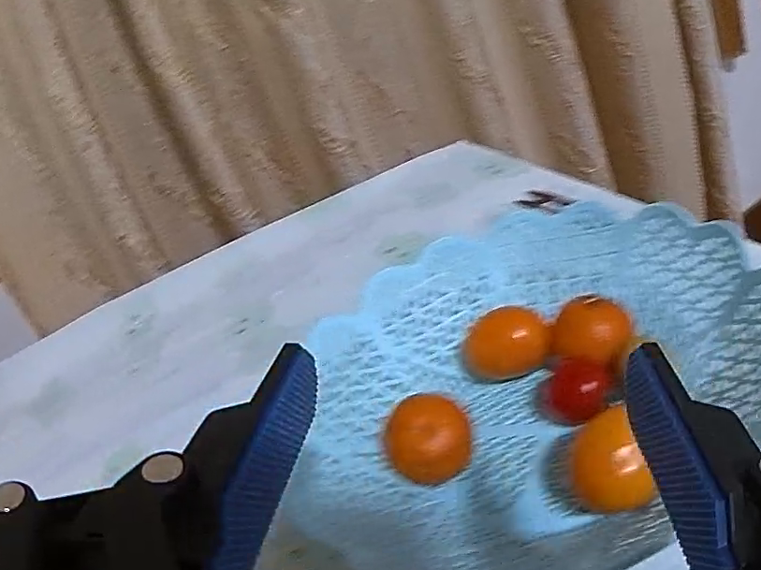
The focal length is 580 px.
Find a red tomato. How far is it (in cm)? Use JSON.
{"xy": [578, 387], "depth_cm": 22.3}
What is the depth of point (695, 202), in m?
0.983
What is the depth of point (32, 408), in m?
0.384
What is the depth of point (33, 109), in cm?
56.6
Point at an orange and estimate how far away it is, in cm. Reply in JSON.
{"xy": [427, 433], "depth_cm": 21.5}
